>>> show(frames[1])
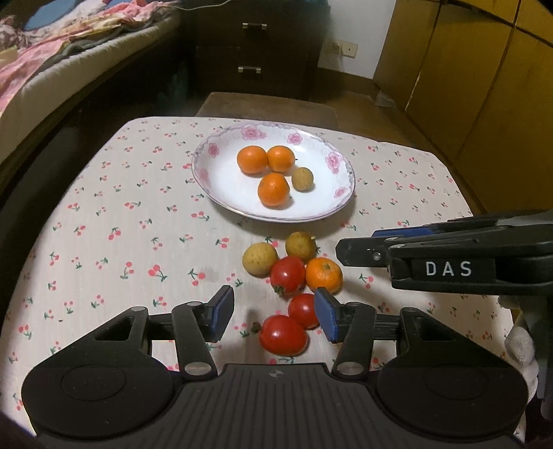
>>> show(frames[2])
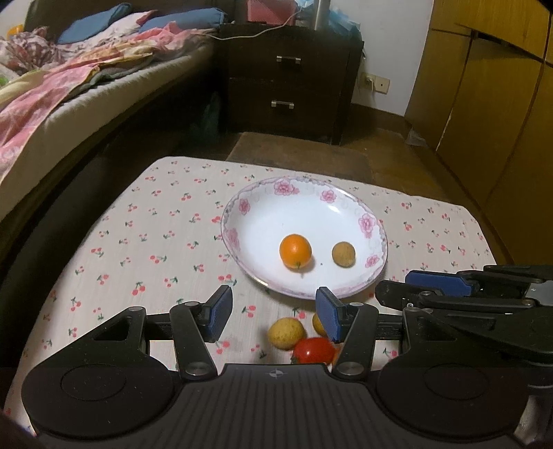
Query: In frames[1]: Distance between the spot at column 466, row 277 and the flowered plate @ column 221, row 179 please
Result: About 26.0 centimetres, straight-line.
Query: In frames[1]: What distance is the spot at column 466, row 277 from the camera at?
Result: Depth: 7.8 centimetres.
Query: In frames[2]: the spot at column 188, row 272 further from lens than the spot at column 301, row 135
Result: No
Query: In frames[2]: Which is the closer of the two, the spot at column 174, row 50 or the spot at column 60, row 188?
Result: The spot at column 60, row 188 is closer to the camera.
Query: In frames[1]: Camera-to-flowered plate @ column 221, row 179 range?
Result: Roughly 28.6 centimetres from the viewpoint.
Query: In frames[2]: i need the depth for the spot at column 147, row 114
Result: Somewhere near 45.5 centimetres.
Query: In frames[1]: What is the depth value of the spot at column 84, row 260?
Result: It's about 20.1 centimetres away.
